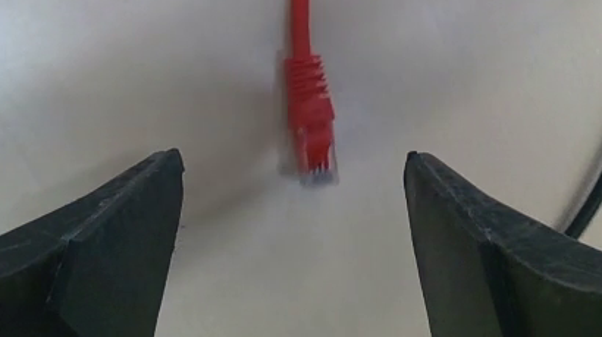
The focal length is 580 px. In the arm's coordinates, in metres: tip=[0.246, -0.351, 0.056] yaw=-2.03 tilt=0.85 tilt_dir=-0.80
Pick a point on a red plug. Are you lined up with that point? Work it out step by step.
Red plug: at (306, 85)
Spot straight below the gripper: (254, 139)
Offset right in the picture: about 0.015 m
Offset up in the picture: about 0.017 m
Picture right, in the arm's axes = (cos(yaw), sin(yaw)) = (cos(-2.03), sin(-2.03)) = (-0.443, -0.896)
Picture up, in the arm's axes = (-sin(yaw), cos(yaw)) = (0.896, -0.443)
Move = offset right * picture right + offset up * picture up = 0.015 * (-0.443, -0.896) + 0.017 * (0.896, -0.443) = (0.009, -0.021) m
Goal = tip + move = (0.246, -0.351) + (0.009, -0.021) = (0.255, -0.372) m
Distance to move = sqrt(0.009^2 + (-0.021)^2) = 0.023 m
Lined up (within 0.02 m)? 0.023 >= 0.02, so no
